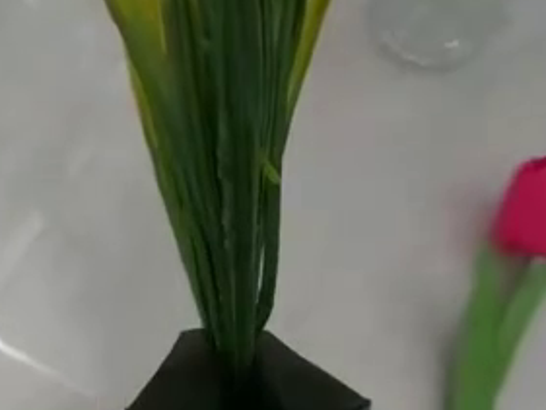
Of the spot at pixel <148, 166> and the spot at pixel <189, 228>, which lies nearer to the camera? the spot at pixel <189, 228>
dist the spot at pixel <189, 228> to the spot at pixel <315, 323>? 21.3 cm
Which one's nearer, the spot at pixel <480, 339> or the spot at pixel <519, 84>? the spot at pixel <480, 339>
